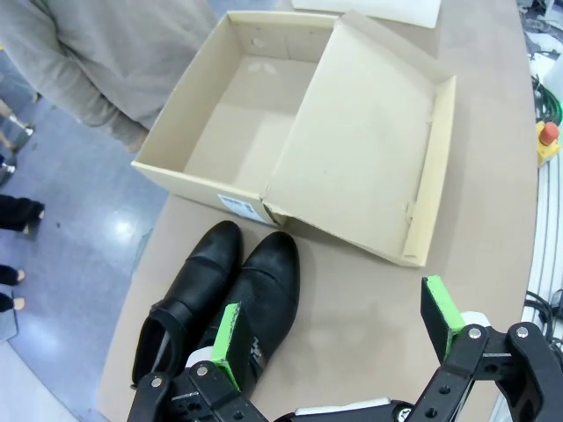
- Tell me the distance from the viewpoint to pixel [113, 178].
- 69.6 in.
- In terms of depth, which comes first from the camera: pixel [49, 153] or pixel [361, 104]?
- Pixel [361, 104].
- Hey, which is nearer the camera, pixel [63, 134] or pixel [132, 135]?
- Pixel [132, 135].
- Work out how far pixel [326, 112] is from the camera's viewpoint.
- 15.5 in.
